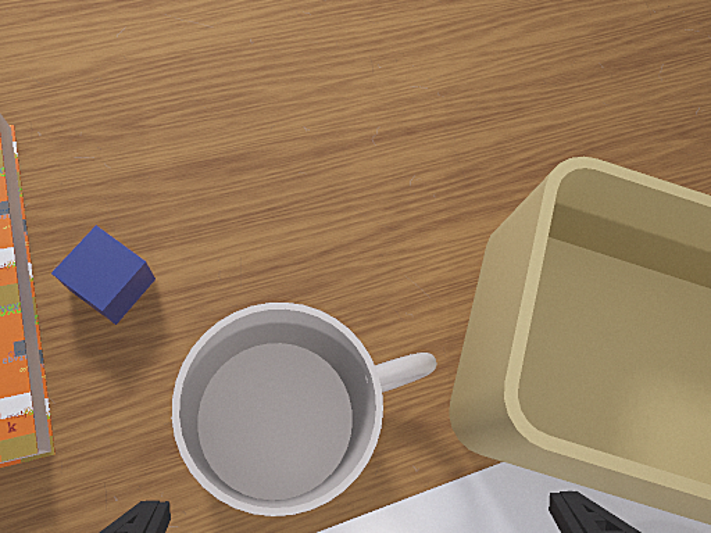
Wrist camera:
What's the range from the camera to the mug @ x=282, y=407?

About 14.0 inches

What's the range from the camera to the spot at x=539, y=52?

About 17.8 inches

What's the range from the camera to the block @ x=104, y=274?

About 13.2 inches

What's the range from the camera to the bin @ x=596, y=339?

About 15.4 inches

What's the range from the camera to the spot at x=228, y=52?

About 16.5 inches

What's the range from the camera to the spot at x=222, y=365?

About 14.1 inches

